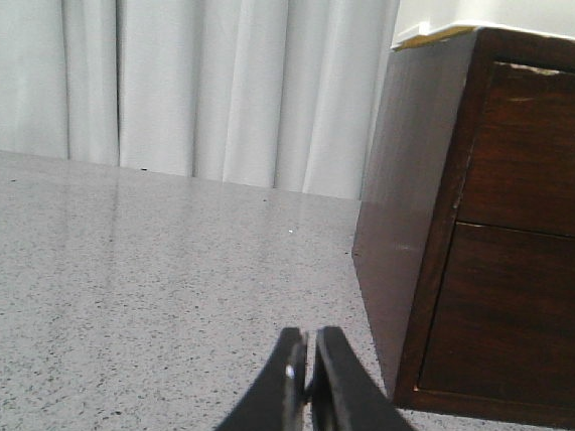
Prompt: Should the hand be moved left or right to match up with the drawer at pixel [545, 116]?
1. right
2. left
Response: 1

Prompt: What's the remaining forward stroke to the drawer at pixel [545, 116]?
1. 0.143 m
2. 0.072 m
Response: 1

